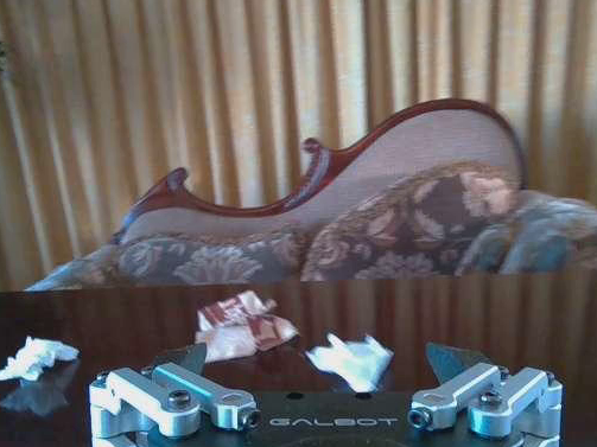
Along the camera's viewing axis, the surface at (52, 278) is 156 cm out.
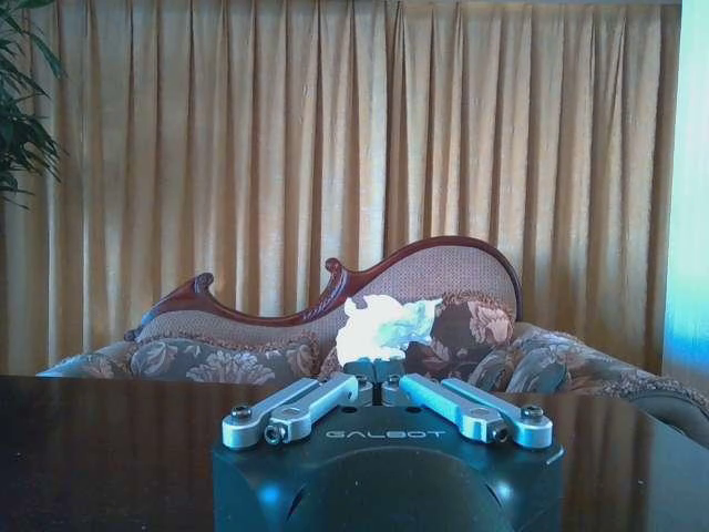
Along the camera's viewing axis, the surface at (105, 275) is 245 cm out.
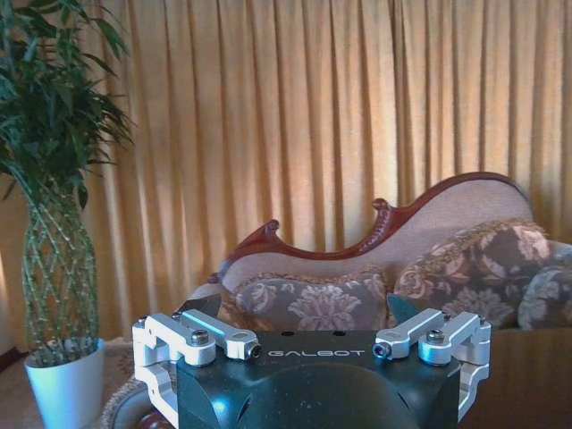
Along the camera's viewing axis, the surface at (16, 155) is 149 cm out.
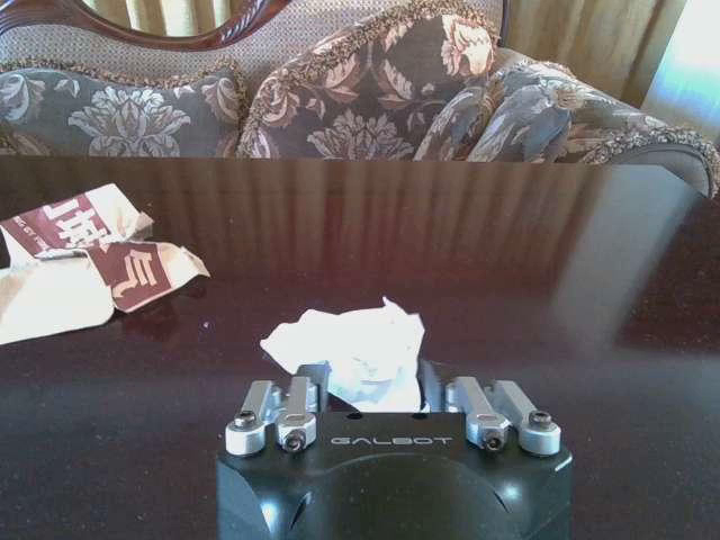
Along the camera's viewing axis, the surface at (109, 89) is 123 cm out.
